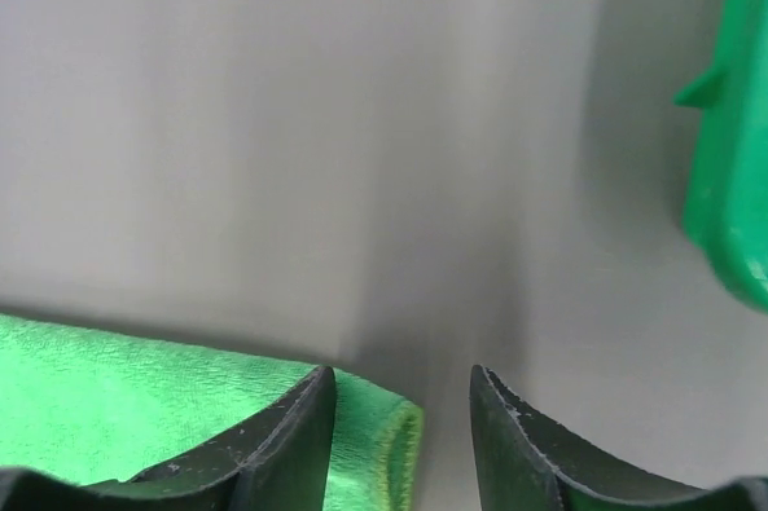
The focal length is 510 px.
Relative to my fingertips, how far to the side is the green towel at pixel (99, 406)? Give it in millimetres. Just the number. Use signs: + is right. -100
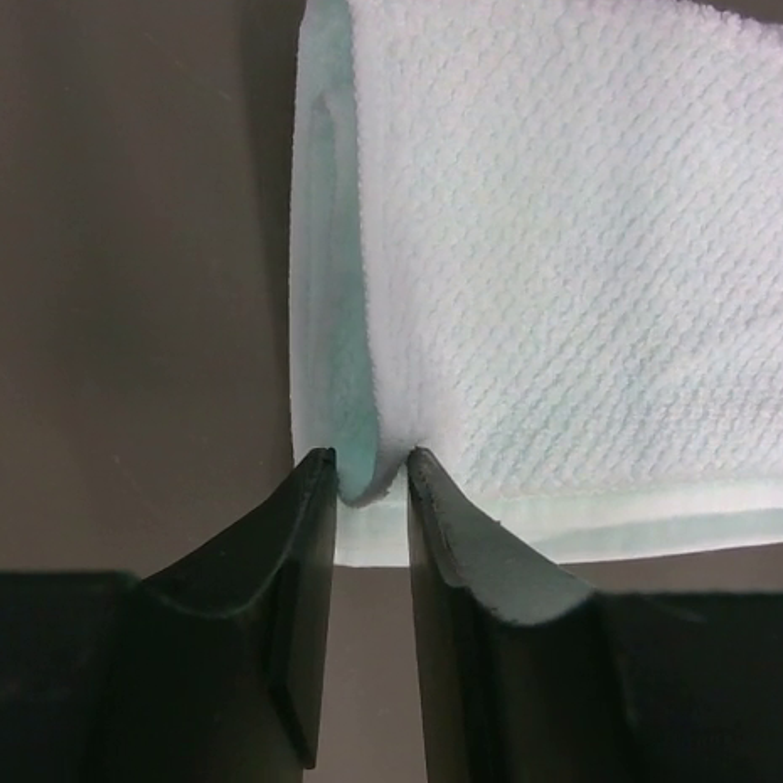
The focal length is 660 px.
Relative to my fingertips, how far to the side is the towel at pixel (595, 219)? Give it in millimetres. Just the number. Positive means right. +52
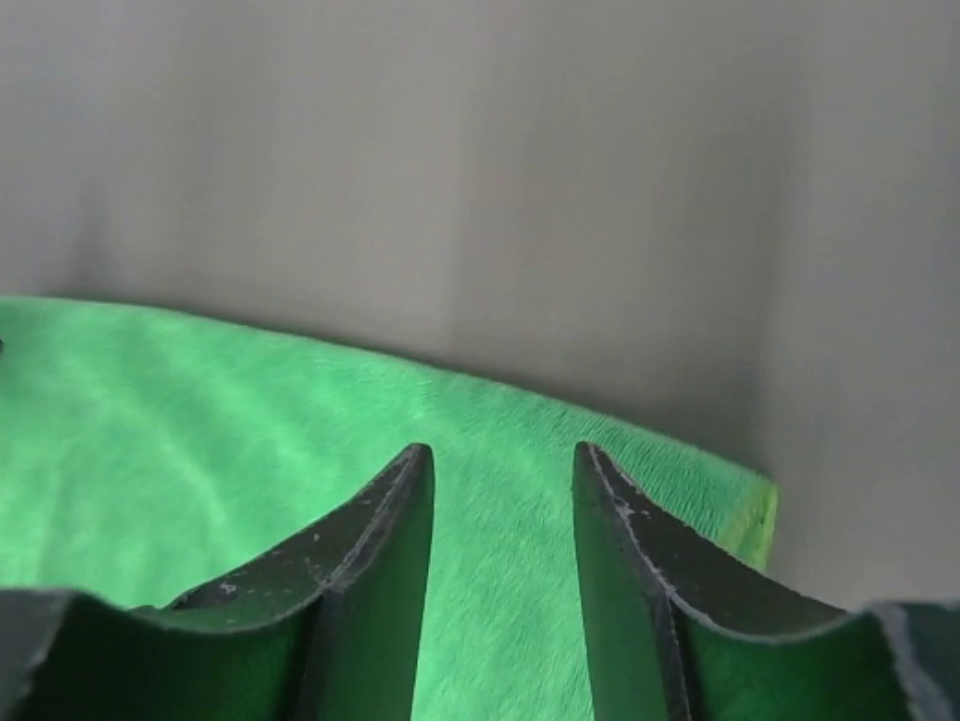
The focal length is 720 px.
Relative to my fingertips, how far to the side is the green towel at pixel (159, 446)? Give it in millimetres. Just the number. Count right as positive. -128
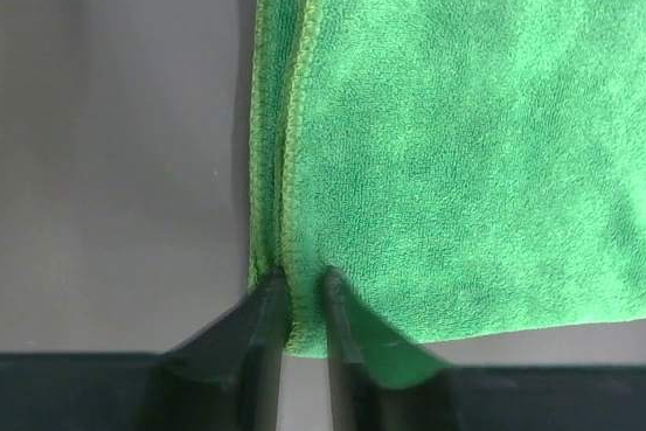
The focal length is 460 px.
Relative to my fingertips, how far to the side is the green towel at pixel (459, 124)? Give it in millimetres. Just the number. Count right as positive. +52
